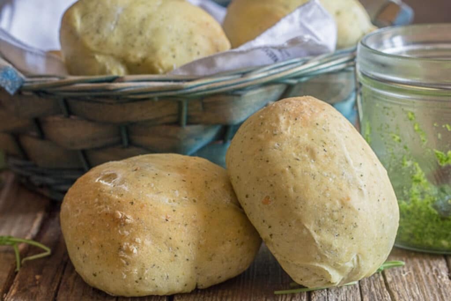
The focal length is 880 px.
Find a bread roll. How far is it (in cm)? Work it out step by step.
Pixel: (156, 226)
Edge pixels: (61, 222), (256, 232)
Apparent size = √((256 - 61)² + (232 - 222)²) = 195 px
True size ≈ 9.0 cm
Distance = focal length · true size / apparent size = 880 · 9.0 / 195 = 40.6 cm
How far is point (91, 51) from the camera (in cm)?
47.3
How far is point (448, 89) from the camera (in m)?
0.428
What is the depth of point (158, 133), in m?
0.482
